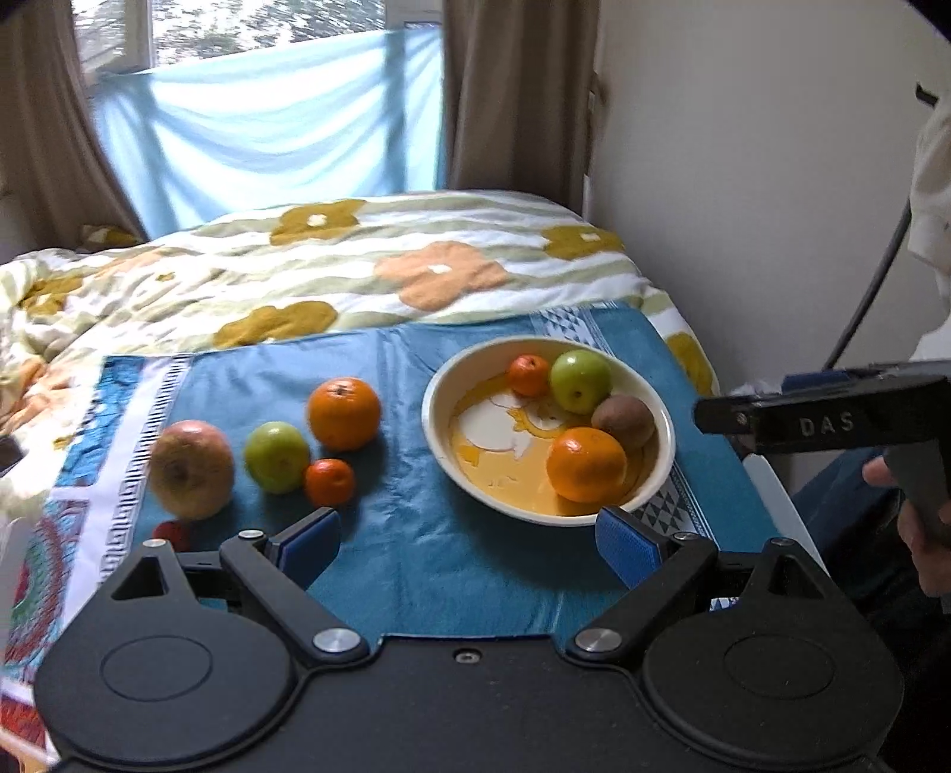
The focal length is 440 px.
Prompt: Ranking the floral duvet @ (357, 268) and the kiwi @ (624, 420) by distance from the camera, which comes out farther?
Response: floral duvet

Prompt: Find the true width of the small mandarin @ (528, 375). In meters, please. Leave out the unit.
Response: 0.038

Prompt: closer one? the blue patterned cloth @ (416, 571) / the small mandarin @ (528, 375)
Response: blue patterned cloth

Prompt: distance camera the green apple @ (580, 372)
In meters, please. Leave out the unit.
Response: 0.354

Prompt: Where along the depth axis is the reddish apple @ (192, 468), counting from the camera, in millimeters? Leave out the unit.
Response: 263

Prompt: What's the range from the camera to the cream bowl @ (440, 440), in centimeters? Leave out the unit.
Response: 33.0

